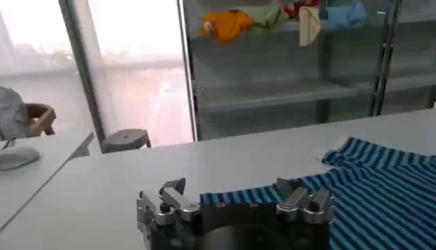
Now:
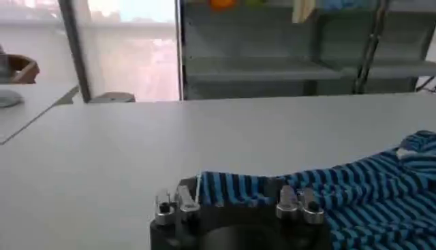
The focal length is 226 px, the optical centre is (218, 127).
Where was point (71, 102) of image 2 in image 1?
[86, 152]
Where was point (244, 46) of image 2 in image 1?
[252, 72]
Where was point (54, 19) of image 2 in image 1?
[69, 64]
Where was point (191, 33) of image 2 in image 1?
[199, 65]
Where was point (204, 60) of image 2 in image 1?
[214, 89]
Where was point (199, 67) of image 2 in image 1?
[210, 98]
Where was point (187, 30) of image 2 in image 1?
[195, 64]
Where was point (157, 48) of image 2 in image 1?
[166, 82]
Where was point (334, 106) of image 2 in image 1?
[362, 133]
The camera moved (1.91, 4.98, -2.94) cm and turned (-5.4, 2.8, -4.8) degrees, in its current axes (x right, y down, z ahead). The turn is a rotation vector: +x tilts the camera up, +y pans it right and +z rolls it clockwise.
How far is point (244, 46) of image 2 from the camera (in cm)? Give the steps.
Match in image 1: (252, 72)
Lens distortion: small
With the camera's turn undone = (252, 72) rotated by (5.4, -2.8, 4.8) degrees = (247, 52)
Shift in y = 52 - 46 = 6 px, too small to triangulate
Depth ≈ 147.4 cm
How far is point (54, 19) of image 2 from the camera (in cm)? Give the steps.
Match in image 1: (69, 64)
Lens distortion: small
With the camera's turn undone = (69, 64) rotated by (5.4, -2.8, 4.8) degrees = (54, 24)
Shift in y = 24 - 19 = 5 px, too small to triangulate
Depth ≈ 141.8 cm
